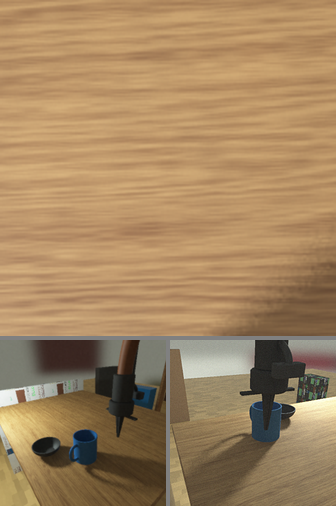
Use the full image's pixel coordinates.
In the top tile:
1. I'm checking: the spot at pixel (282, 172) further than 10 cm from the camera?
yes
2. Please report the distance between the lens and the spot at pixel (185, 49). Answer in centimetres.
Depth: 20.5 cm.
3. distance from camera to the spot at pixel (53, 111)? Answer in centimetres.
Close to 21.3 cm.
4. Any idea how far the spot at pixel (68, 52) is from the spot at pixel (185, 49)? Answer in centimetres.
About 3.8 cm apart.
